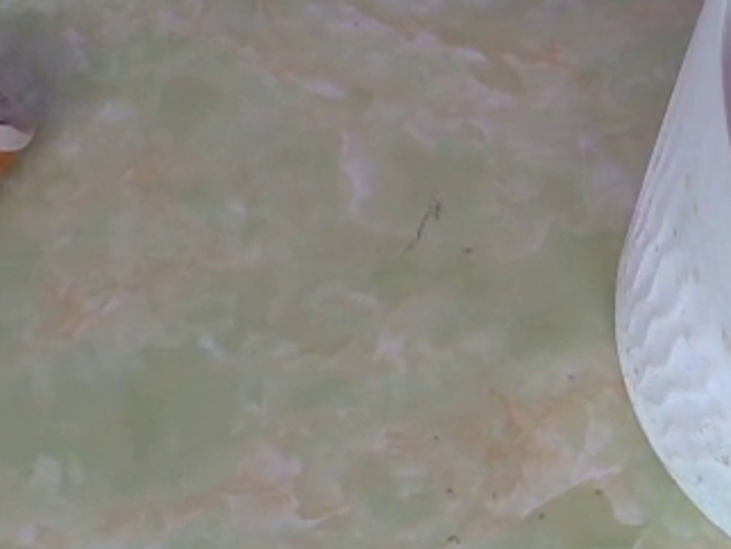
**Please report the distance between the lens and pixel (387, 64).
A. 0.900 m B. 0.611 m C. 0.415 m D. 0.281 m**
C

**I want to know how far pixel (307, 196) is from pixel (303, 491).
A. 0.034 m B. 0.067 m C. 0.130 m D. 0.017 m**
C

**Distance of pixel (303, 491) from the lens?
A. 0.734 m B. 0.379 m C. 0.196 m D. 1.418 m**
B

**Report the depth value at pixel (307, 196).
A. 0.406 m B. 0.247 m**
A

